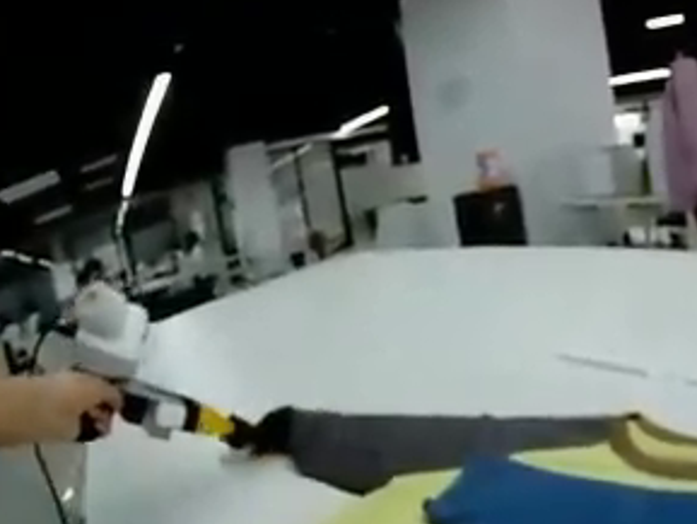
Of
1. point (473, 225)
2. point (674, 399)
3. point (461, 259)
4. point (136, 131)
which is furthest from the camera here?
point (136, 131)

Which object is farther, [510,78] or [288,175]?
[288,175]

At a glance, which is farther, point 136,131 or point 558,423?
point 136,131

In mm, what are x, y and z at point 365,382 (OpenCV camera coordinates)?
(20, 156, 658)

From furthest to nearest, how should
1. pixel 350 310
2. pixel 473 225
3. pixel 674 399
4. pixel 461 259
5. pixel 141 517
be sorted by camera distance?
pixel 473 225
pixel 461 259
pixel 350 310
pixel 141 517
pixel 674 399

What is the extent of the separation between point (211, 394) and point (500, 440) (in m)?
0.553

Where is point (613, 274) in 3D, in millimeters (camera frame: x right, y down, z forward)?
(476, 12, 840)

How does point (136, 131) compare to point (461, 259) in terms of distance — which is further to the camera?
point (136, 131)

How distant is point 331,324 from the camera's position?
1020mm

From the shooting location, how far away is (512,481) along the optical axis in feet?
1.090

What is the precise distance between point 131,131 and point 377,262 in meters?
4.134

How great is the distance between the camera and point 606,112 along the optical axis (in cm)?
316.0

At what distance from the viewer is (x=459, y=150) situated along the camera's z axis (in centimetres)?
332.6

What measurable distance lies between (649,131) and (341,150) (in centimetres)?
360.0

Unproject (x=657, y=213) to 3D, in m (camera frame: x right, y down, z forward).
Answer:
(1.725, -0.340, 2.551)

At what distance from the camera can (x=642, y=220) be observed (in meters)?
2.676

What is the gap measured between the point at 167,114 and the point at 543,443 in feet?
16.999

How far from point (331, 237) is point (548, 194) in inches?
113.48

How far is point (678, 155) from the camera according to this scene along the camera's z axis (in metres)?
1.603

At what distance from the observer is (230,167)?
534.3cm

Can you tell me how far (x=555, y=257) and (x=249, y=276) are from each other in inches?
178.59

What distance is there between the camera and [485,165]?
2933 millimetres

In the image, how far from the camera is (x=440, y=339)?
73.9 centimetres
